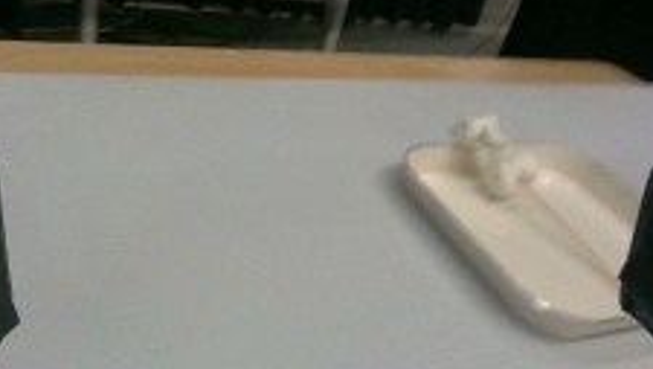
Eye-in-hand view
Q1. From where this photo was taken, how far away is the shallow cream tray at <570, 318>? A rough figure will do.
A1. 30 centimeters

Q2. Distance from camera to the spot at pixel <338, 114>: does it exceed 97 centimeters?
A2. no

Q3. Camera distance of the spot at pixel <71, 82>? A rough figure will do.
A3. 40 centimeters

Q4. Judging from the image, how far is the spot at pixel <120, 30> from the shallow cream tray at <570, 318>? A rough figure will do.
A4. 196 centimeters

Q5. Figure out the depth difference between the spot at pixel <120, 30> and the closer spot at pixel <62, 262>
A rough figure will do.
A5. 173 centimeters

Q6. Please tell me whether the spot at pixel <486, 242> or the spot at pixel <561, 312> is farther from the camera.
A6. the spot at pixel <486, 242>

Q7. Does the gap between the lens and the spot at pixel <285, 306> exceed 10 centimeters?
A7. yes

